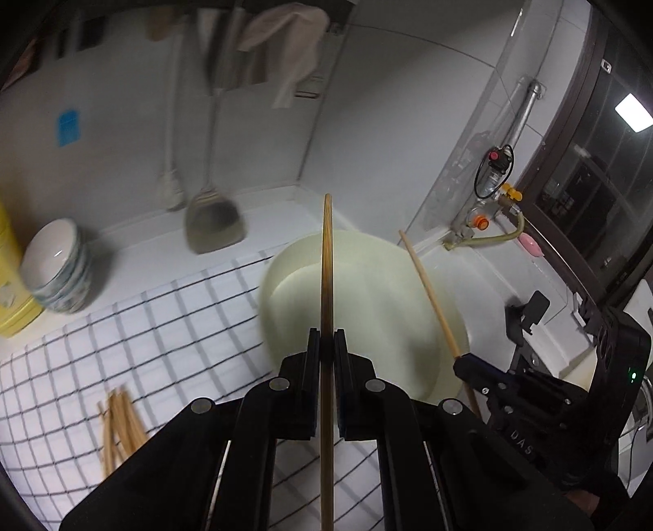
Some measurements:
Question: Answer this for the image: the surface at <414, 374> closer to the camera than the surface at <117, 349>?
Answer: no

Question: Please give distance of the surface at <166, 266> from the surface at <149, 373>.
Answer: 0.17m

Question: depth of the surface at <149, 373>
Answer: 0.23m

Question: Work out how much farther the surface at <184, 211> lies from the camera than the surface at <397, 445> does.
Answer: 0.32m

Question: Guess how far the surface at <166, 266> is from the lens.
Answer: 0.34m

